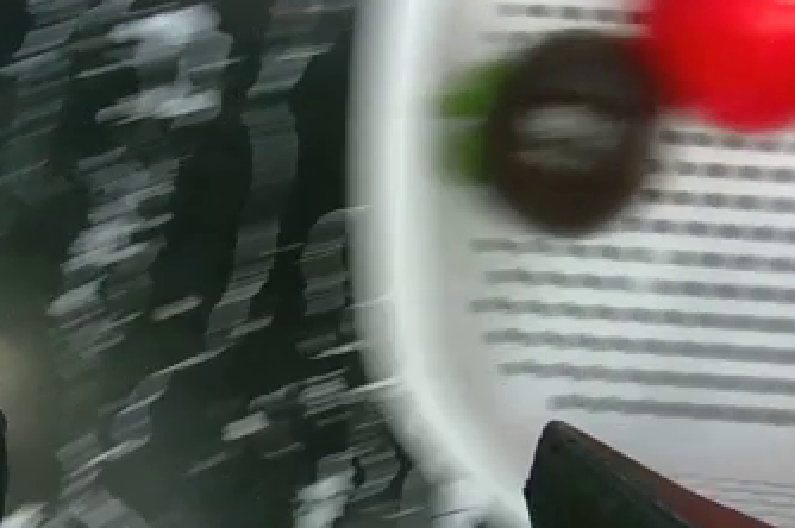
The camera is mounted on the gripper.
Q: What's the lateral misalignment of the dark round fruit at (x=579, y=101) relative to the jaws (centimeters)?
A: 9.2 centimetres to the right
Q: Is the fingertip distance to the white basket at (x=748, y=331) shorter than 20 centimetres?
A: no
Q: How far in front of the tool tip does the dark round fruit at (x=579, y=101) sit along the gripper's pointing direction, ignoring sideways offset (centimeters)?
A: around 14.1 centimetres
